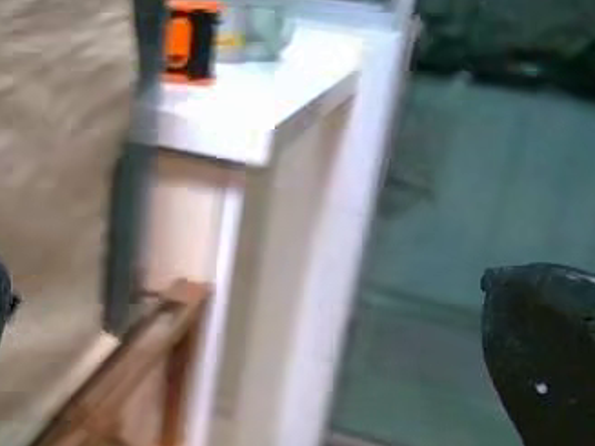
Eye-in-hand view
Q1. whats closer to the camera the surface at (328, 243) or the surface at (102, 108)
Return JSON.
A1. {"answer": "surface at (102, 108)"}

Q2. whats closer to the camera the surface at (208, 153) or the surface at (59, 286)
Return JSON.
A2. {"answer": "surface at (59, 286)"}

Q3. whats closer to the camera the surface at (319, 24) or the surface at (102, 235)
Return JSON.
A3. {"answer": "surface at (102, 235)"}

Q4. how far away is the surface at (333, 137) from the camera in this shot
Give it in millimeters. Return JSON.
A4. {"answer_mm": 1099}

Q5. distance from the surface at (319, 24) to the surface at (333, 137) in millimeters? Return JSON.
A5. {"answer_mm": 167}

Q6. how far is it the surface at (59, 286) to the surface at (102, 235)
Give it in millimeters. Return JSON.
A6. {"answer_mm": 60}

